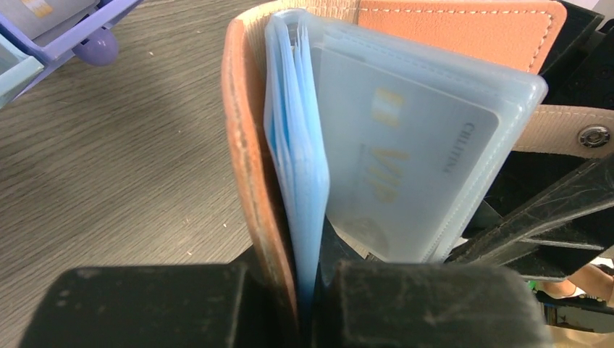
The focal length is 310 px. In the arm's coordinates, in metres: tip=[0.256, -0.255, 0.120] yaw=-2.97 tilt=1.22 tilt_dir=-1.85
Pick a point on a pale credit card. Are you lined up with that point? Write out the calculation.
Pale credit card: at (405, 160)
Spot straight below the gripper: (184, 214)
Offset right in the image ≈ -0.022 m (as if seen from straight overhead; perspective puts the point's pixel right of the landing spot)
Offset up in the image ≈ 0.015 m
Image right, in the arm's axes = (cos(yaw), sin(yaw)) = (cos(-2.97), sin(-2.97)) = (-0.985, -0.171)
Image up, in the arm's axes = (-sin(yaw), cos(yaw)) = (0.171, -0.985)
Move = offset right · image right + offset up · image up = -0.022 · (-0.985, -0.171) + 0.015 · (0.171, -0.985) = (0.024, -0.011) m
Goal = tip + move = (0.256, -0.255) + (0.024, -0.011) = (0.280, -0.266) m
Length of the move = √(0.024² + (-0.011)²) = 0.026 m
Lined up (within 0.02 m)? 0.026 ≥ 0.02, so no
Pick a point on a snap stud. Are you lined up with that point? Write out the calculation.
Snap stud: at (594, 135)
Spot straight below the gripper: (184, 214)
Offset right in the image ≈ 0.052 m
Offset up in the image ≈ 0.030 m
Image right, in the arm's axes = (cos(yaw), sin(yaw)) = (cos(-2.97), sin(-2.97)) = (-0.985, -0.171)
Image up, in the arm's axes = (-sin(yaw), cos(yaw)) = (0.171, -0.985)
Move = offset right · image right + offset up · image up = 0.052 · (-0.985, -0.171) + 0.030 · (0.171, -0.985) = (-0.046, -0.038) m
Goal = tip + move = (0.256, -0.255) + (-0.046, -0.038) = (0.210, -0.293) m
Length of the move = √((-0.046)² + (-0.038)²) = 0.060 m
Lined up (within 0.02 m)? 0.060 ≥ 0.02, so no
